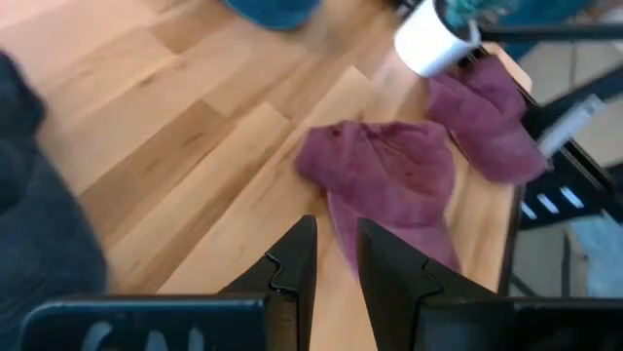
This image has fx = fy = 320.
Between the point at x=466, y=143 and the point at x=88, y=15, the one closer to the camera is the point at x=88, y=15.
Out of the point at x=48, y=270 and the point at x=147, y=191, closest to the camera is the point at x=48, y=270.
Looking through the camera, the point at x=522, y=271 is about 1762 millimetres away.
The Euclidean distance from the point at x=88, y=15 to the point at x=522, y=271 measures 2134 millimetres.
